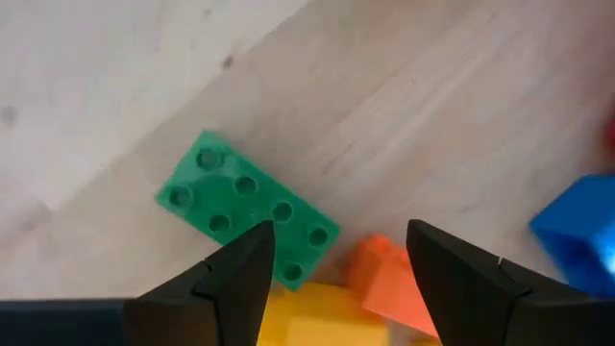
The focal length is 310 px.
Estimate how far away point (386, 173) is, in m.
0.15
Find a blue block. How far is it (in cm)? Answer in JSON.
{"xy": [573, 226], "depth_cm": 14.4}
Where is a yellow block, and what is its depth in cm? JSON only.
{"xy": [317, 316], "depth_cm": 12.7}
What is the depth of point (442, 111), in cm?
15.2
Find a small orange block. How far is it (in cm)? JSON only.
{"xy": [381, 282], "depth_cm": 12.9}
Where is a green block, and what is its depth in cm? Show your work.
Position in the image: (218, 192)
Endpoints: (180, 163), (316, 265)
Size in the image = √((316 − 180)² + (265 − 163)²) = 170 px
True size ≈ 7.0 cm
Depth = focal length × true size ÷ size in the image = 310 × 7.0 ÷ 170 = 12.8 cm
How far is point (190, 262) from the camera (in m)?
0.14
